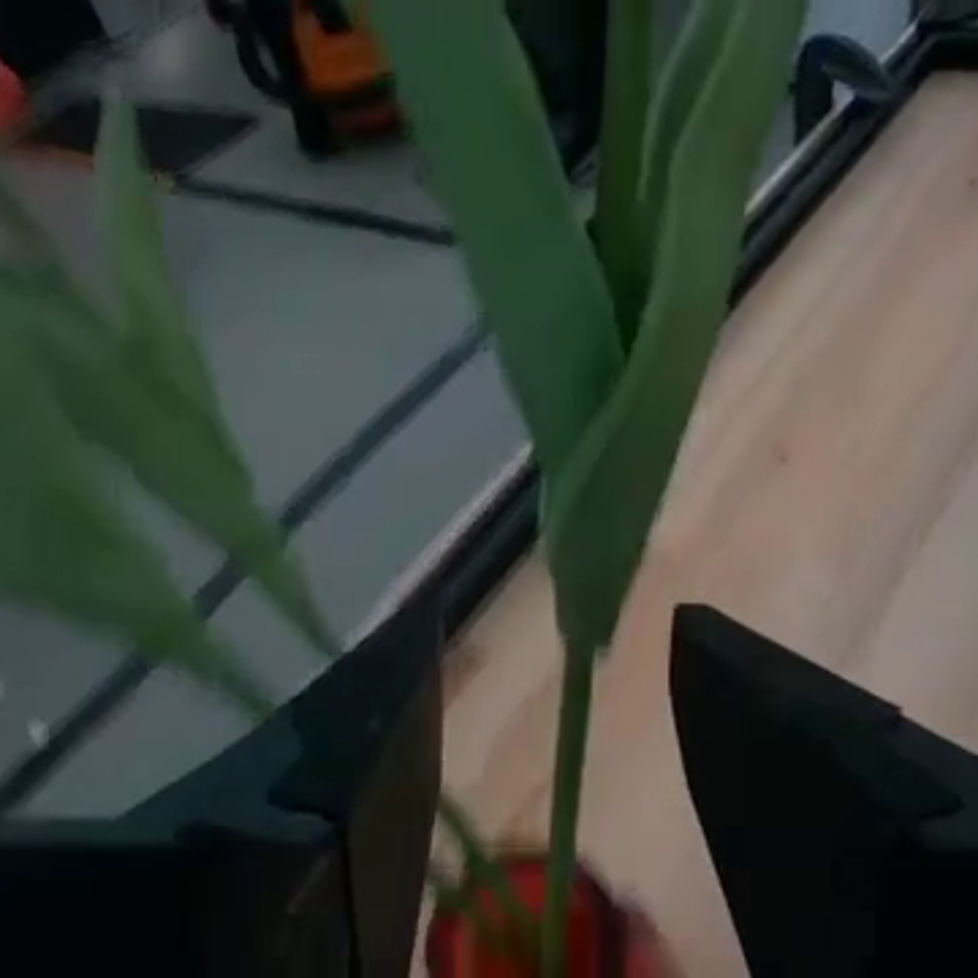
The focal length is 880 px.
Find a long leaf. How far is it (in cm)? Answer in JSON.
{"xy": [468, 93], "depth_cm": 8.8}
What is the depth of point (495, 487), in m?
0.375
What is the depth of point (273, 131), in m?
3.032
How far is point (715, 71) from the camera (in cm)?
9.0
